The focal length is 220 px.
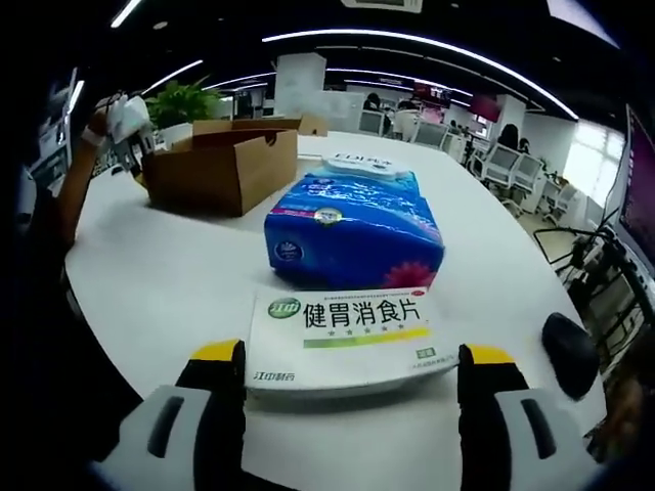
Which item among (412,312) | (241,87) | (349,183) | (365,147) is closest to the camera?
(412,312)

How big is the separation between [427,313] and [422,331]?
1.5cm

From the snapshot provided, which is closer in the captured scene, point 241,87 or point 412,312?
point 412,312

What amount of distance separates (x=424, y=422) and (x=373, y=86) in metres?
6.215

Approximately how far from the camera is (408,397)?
0.352 ft

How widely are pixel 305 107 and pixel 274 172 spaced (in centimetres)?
105.2

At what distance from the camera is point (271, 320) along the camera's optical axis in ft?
0.351

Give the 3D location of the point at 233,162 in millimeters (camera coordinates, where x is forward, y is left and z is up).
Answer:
(212, 127, 102)

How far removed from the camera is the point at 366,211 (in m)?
0.160

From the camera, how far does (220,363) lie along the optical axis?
7.4cm

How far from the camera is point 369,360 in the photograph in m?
0.090

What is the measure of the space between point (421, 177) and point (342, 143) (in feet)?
1.182

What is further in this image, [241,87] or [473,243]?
[241,87]

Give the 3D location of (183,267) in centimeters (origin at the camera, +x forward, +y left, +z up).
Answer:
(17.3, 16.1, -1.8)

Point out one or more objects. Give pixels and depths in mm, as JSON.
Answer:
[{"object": "flat white packet", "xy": [360, 163], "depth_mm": 245}, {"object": "white medicine box", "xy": [343, 327], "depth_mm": 106}, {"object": "blue tissue pack", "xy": [353, 230], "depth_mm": 147}]

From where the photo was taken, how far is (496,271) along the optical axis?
0.695 ft

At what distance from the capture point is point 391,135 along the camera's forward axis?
8.384 ft

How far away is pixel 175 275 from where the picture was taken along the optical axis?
0.535 feet
